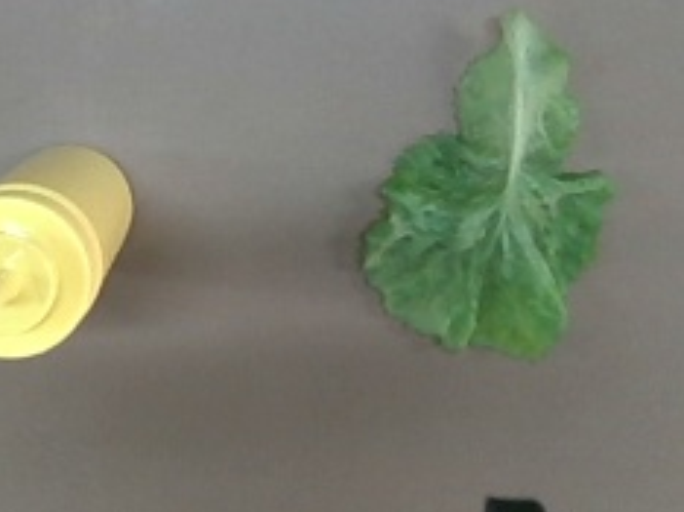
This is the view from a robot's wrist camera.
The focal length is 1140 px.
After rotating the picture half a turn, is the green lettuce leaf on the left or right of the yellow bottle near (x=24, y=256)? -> left
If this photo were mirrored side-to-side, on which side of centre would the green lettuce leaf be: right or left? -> left
